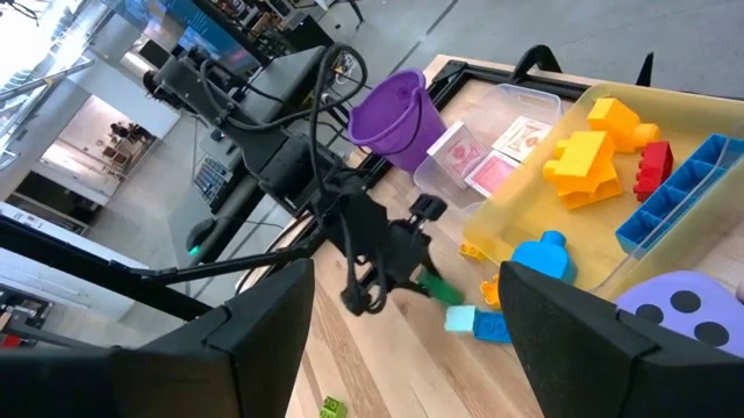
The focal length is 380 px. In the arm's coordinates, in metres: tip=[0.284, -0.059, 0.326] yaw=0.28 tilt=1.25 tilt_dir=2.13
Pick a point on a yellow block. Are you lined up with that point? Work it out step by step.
Yellow block: at (572, 172)
Going straight down, the gripper lands: below the picture
Offset right in the picture ≈ 0.053 m
Offset up in the picture ≈ 0.260 m
Picture right, in the arm's axes = (cos(yaw), sin(yaw)) = (cos(0.28), sin(0.28)) = (0.961, 0.276)
Picture up, in the arm's axes = (-sin(yaw), cos(yaw)) = (-0.276, 0.961)
Move = offset right × picture right + offset up × picture up = 0.053 × (0.961, 0.276) + 0.260 × (-0.276, 0.961) = (-0.021, 0.264) m
New position = tip + move = (0.284, -0.059) + (-0.021, 0.264) = (0.263, 0.205) m
Distance to move = √((-0.021)² + 0.264²) = 0.265 m
Lined up (within 0.02 m)? 0.265 ≥ 0.02, so no
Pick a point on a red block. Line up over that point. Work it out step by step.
Red block: at (657, 158)
Going straight down, the gripper lands: below the picture
Offset right in the picture ≈ 0.129 m
Offset up in the picture ≈ 0.253 m
Picture right, in the arm's axes = (cos(yaw), sin(yaw)) = (cos(0.28), sin(0.28)) = (0.961, 0.276)
Picture up, in the arm's axes = (-sin(yaw), cos(yaw)) = (-0.276, 0.961)
Move = offset right × picture right + offset up × picture up = 0.129 × (0.961, 0.276) + 0.253 × (-0.276, 0.961) = (0.054, 0.279) m
New position = tip + move = (0.284, -0.059) + (0.054, 0.279) = (0.338, 0.220) m
Distance to move = √(0.054² + 0.279²) = 0.284 m
Lined up before the move (within 0.02 m)? 0.284 ≥ 0.02, so no
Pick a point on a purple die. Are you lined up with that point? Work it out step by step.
Purple die: at (680, 300)
Going straight down, the gripper lands: below the picture
Offset right in the picture ≈ 0.070 m
Offset up in the picture ≈ 0.085 m
Picture right, in the arm's axes = (cos(yaw), sin(yaw)) = (cos(0.28), sin(0.28)) = (0.961, 0.276)
Picture up, in the arm's axes = (-sin(yaw), cos(yaw)) = (-0.276, 0.961)
Move = offset right × picture right + offset up × picture up = 0.070 × (0.961, 0.276) + 0.085 × (-0.276, 0.961) = (0.044, 0.101) m
New position = tip + move = (0.284, -0.059) + (0.044, 0.101) = (0.328, 0.042) m
Distance to move = √(0.044² + 0.101²) = 0.110 m
Lined up (within 0.02 m)? 0.110 ≥ 0.02, so no
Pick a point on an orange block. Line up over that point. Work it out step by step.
Orange block: at (610, 117)
Going straight down, the gripper lands: below the picture
Offset right in the picture ≈ 0.116 m
Offset up in the picture ≈ 0.315 m
Picture right, in the arm's axes = (cos(yaw), sin(yaw)) = (cos(0.28), sin(0.28)) = (0.961, 0.276)
Picture up, in the arm's axes = (-sin(yaw), cos(yaw)) = (-0.276, 0.961)
Move = offset right × picture right + offset up × picture up = 0.116 × (0.961, 0.276) + 0.315 × (-0.276, 0.961) = (0.025, 0.335) m
New position = tip + move = (0.284, -0.059) + (0.025, 0.335) = (0.309, 0.276) m
Distance to move = √(0.025² + 0.335²) = 0.336 m
Lined up before the move (within 0.02 m)? 0.336 ≥ 0.02, so no
